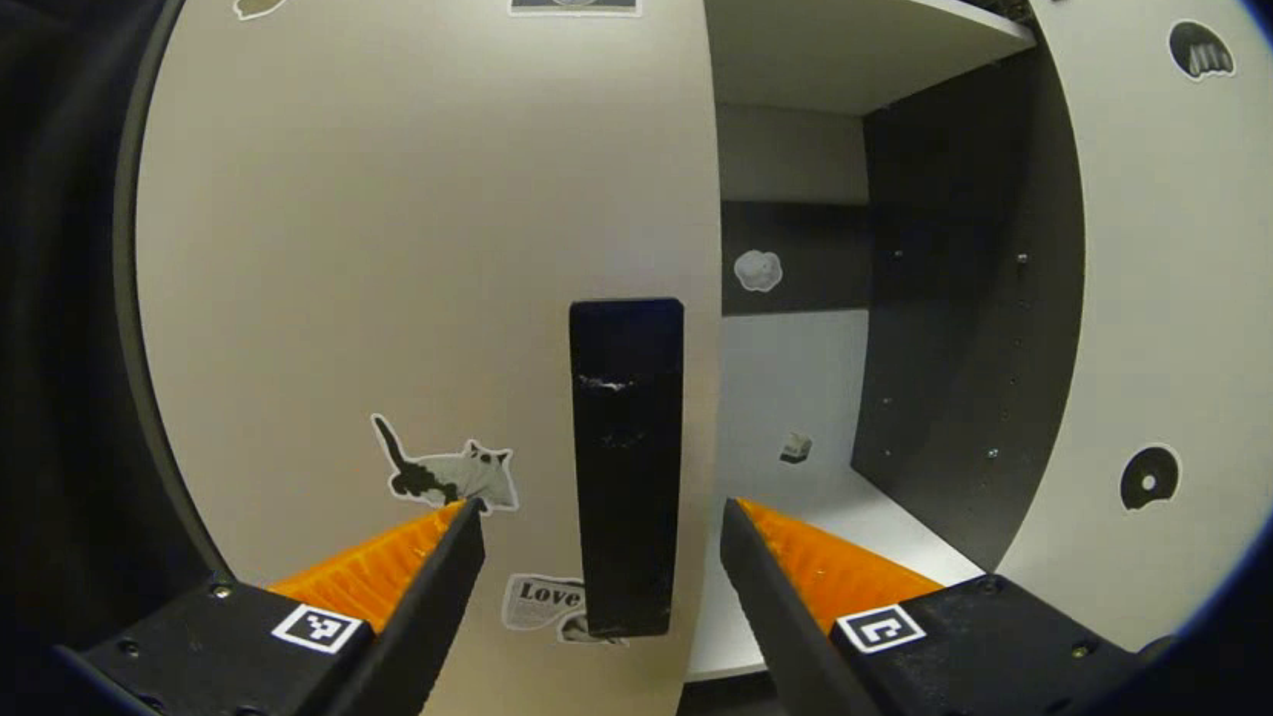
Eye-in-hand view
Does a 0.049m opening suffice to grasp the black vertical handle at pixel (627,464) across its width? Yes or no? Yes
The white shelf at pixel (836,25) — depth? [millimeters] The depth is 243mm.
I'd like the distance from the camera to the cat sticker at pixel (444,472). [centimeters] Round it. Estimated at 16cm.
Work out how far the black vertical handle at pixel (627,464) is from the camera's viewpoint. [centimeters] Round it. That's 13cm.
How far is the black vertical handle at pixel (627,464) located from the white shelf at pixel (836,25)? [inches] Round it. Looks like 12in.
